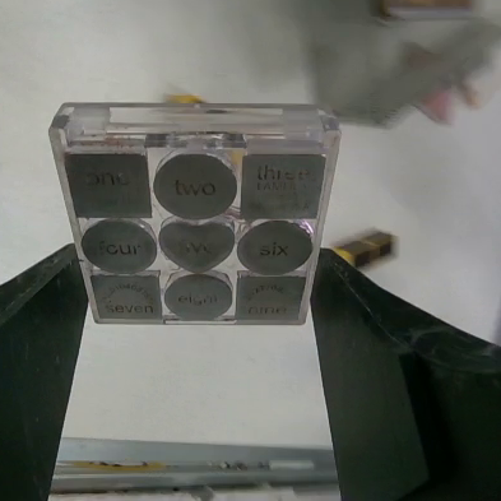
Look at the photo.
From the look of it, the grey square palette is 109 mm from the camera.
The physical width of the grey square palette comes out to 56 mm.
